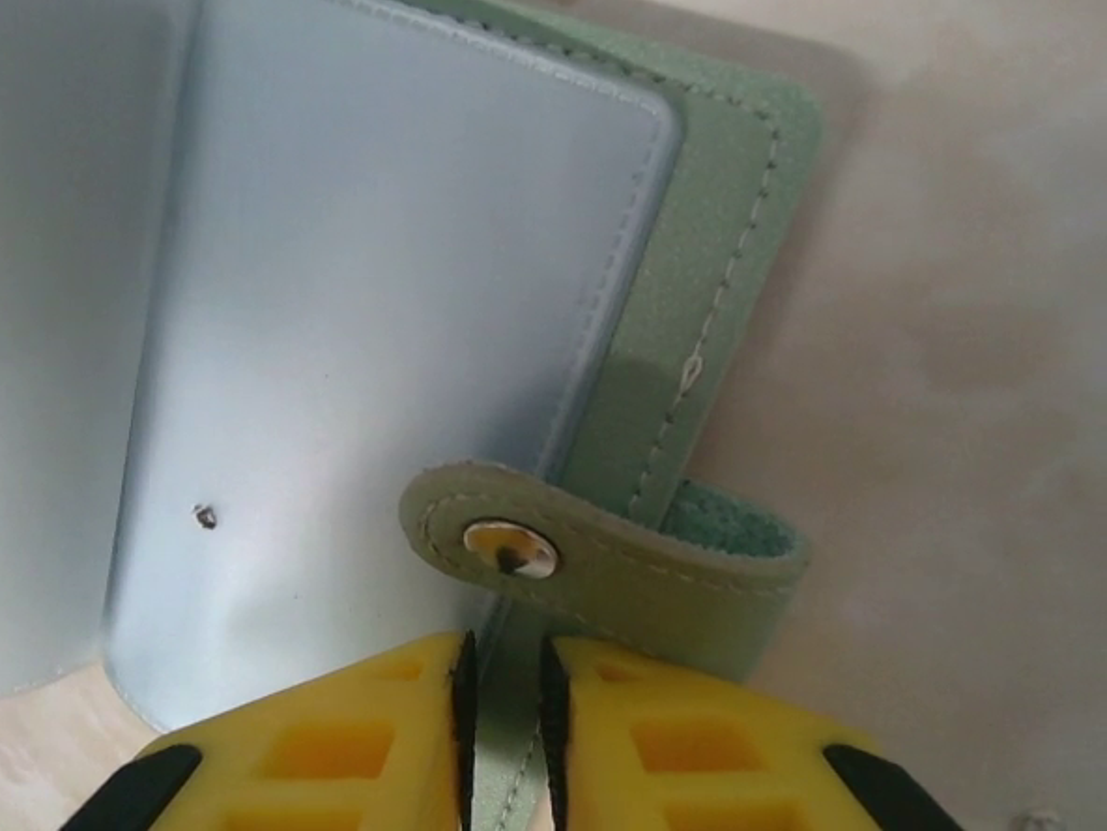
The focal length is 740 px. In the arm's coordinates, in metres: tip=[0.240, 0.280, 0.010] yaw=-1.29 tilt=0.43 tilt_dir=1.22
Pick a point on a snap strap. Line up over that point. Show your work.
Snap strap: at (601, 560)
Where the gripper would land: (513, 668)
Gap right in the image ~ 0.013 m
Gap up in the image ~ 0.020 m
Image right, in the arm's axes = (cos(yaw), sin(yaw)) = (cos(-1.29), sin(-1.29)) = (0.277, -0.961)
Image up, in the arm's axes = (-sin(yaw), cos(yaw)) = (0.961, 0.277)
Move = gap right * image right + gap up * image up = 0.013 * (0.277, -0.961) + 0.020 * (0.961, 0.277) = (0.023, -0.007) m
Target = tip + move = (0.240, 0.280) + (0.023, -0.007) = (0.263, 0.273) m
Distance to move = sqrt(0.023**2 + (-0.007)**2) = 0.024 m
Lined up already (within 0.02 m)? 0.024 >= 0.02, so no
